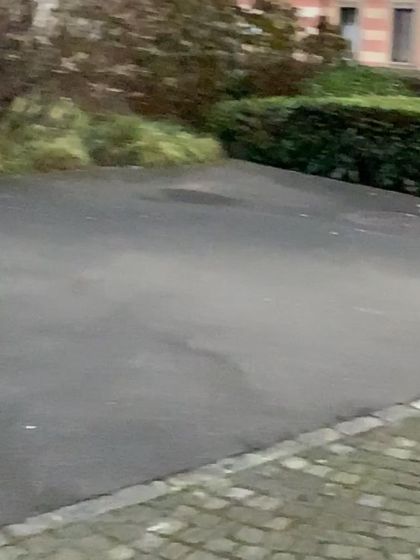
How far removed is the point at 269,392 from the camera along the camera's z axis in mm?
4336

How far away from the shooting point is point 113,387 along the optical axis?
4362 millimetres

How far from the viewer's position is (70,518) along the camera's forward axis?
322cm

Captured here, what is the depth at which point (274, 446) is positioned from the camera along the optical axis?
3.79m

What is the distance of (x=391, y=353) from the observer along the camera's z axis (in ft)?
16.0
